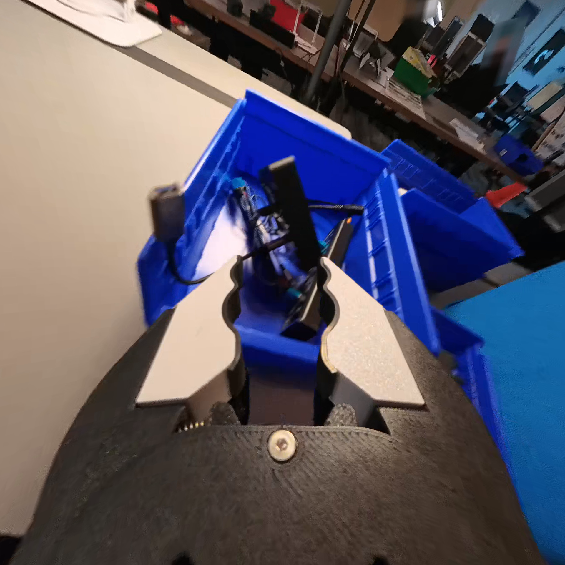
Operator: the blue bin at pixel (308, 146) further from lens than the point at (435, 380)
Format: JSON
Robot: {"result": true}
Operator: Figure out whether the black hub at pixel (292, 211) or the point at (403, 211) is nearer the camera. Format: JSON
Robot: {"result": "black hub at pixel (292, 211)"}
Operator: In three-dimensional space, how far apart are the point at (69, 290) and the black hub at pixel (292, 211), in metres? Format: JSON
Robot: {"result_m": 0.204}
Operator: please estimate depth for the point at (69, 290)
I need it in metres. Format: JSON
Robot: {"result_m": 0.201}
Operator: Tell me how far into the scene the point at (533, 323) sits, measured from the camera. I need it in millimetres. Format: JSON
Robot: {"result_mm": 355}
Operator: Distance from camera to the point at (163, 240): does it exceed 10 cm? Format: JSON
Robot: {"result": true}
